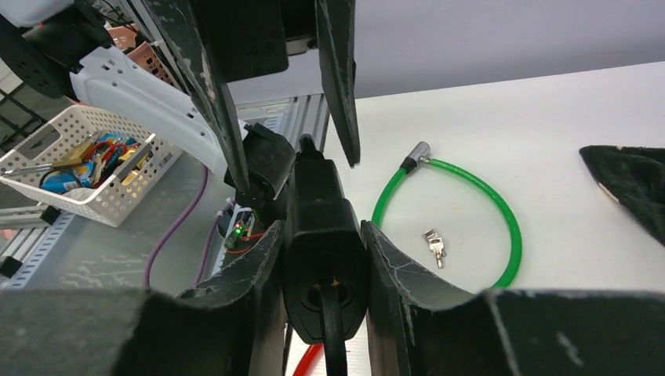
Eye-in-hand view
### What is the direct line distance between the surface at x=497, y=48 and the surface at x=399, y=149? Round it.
0.27 m

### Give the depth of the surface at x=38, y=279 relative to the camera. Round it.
0.55 m

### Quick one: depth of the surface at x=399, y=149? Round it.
0.56 m

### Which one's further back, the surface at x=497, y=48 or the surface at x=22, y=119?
the surface at x=22, y=119

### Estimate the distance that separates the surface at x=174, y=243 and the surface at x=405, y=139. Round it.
0.41 m

